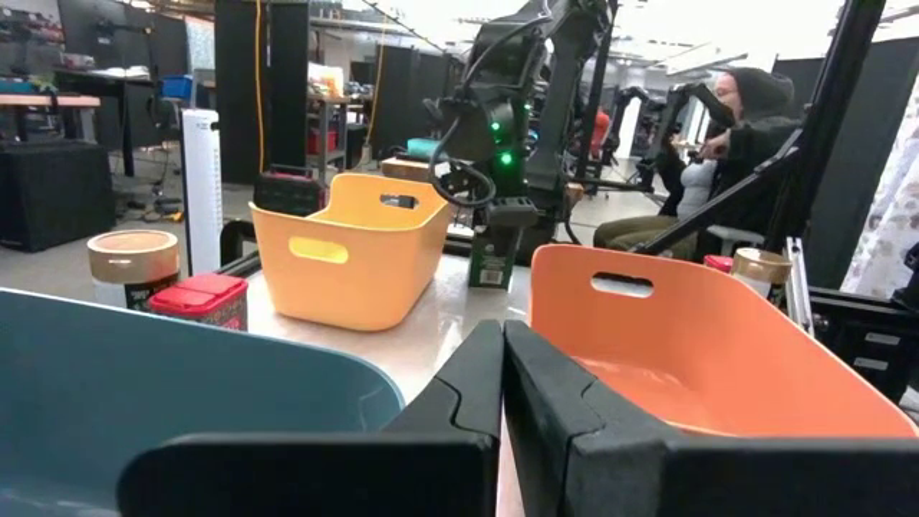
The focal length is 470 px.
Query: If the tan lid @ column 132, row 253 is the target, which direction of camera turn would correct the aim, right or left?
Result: left
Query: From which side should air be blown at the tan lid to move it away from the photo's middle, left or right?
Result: right
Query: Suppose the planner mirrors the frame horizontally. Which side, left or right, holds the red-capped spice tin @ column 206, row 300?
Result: right
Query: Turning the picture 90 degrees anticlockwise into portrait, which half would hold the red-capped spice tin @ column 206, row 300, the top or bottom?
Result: bottom
